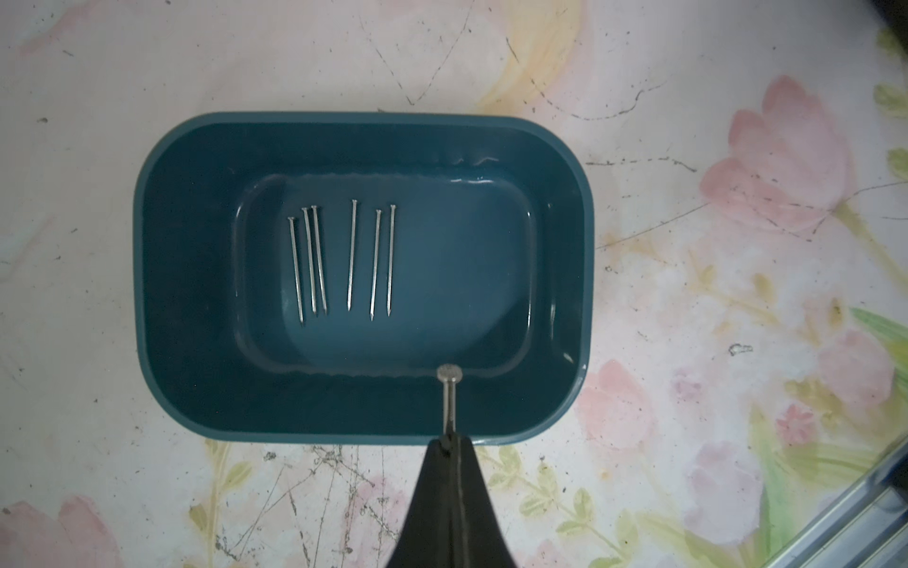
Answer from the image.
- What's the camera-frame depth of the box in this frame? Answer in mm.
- In camera coordinates, the box has a depth of 193 mm.
